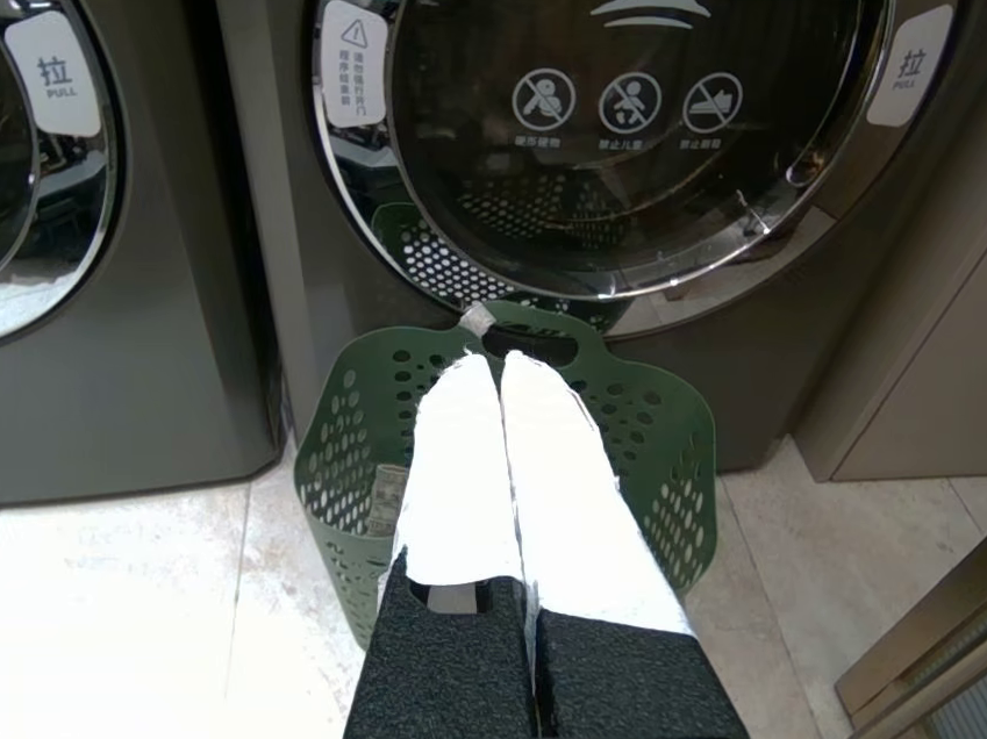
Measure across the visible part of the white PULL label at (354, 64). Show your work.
True size ≈ 5.0 cm
Edge pixels: (319, 63), (382, 65)
Apparent size = √((382 − 319)² + (65 − 63)²) = 63 px
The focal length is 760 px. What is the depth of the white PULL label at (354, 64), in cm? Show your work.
Depth = focal length × true size ÷ apparent size = 760 × 5.0 ÷ 63 = 60.3 cm
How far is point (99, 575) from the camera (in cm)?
95.3
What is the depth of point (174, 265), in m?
0.767
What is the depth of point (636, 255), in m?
0.763
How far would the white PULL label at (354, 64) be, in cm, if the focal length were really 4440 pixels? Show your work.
Depth = focal length × true size ÷ apparent size = 4440 × 5.0 ÷ 63 = 352.4 cm
